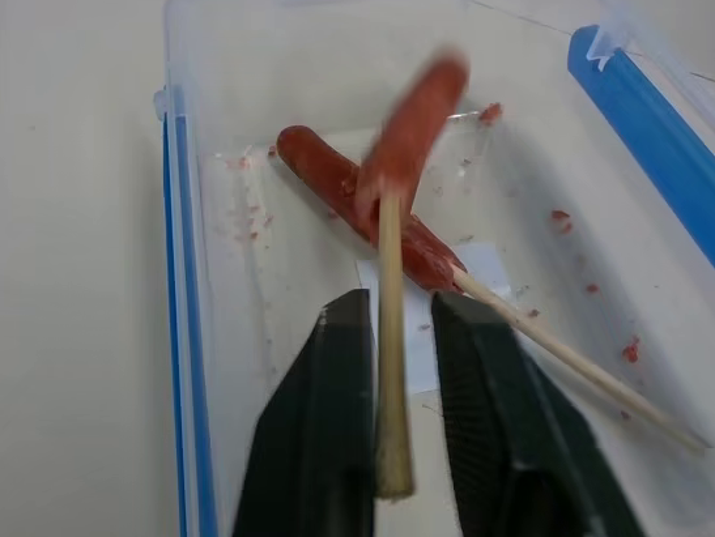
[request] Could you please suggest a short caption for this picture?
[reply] Robot gripper handling skewered sausages
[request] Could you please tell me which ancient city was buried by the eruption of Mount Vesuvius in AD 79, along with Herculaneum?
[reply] Pompeii
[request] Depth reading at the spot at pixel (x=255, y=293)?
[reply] about 18.5 cm
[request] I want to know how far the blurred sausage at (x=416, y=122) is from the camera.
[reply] about 18.0 cm
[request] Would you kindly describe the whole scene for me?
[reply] A clear plastic container with blue edges sits on a pale surface, with small reddish crumbs scattered inside it. One reddish sausage on a wooden stick lies in the container, while another, slightly blurred, is in front of it near the gripper. Two dark gripper fingers reach in from the bottom of the view.
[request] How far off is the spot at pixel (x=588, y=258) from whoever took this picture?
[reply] about 18.9 cm
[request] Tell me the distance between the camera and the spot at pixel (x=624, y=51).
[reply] about 17.9 cm
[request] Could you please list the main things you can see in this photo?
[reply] Sausages on sticks, plastic container, black gripper fingers, pale surface
